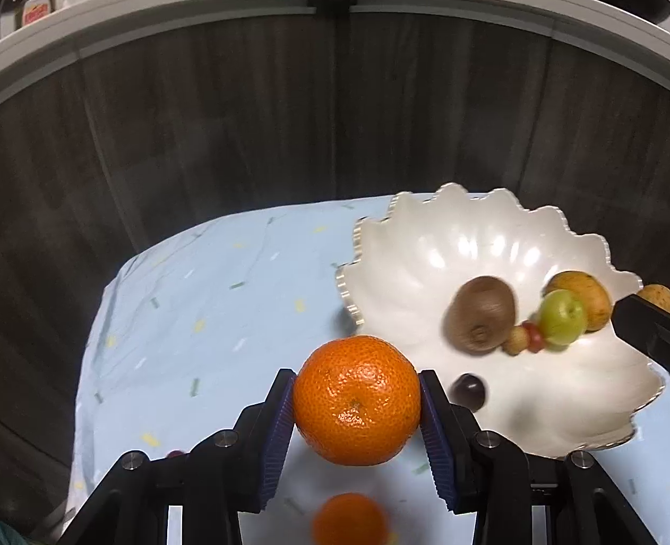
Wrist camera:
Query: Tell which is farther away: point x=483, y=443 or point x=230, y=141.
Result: point x=230, y=141
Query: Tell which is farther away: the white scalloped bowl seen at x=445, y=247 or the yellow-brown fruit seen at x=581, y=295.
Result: the white scalloped bowl
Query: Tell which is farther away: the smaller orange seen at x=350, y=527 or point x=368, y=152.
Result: point x=368, y=152
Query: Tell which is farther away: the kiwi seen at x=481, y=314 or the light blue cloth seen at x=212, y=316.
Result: the light blue cloth
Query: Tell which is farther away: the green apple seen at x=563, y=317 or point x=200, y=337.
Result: point x=200, y=337
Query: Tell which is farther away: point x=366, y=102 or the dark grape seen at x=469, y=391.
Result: point x=366, y=102
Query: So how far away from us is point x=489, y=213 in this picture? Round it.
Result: 32 cm
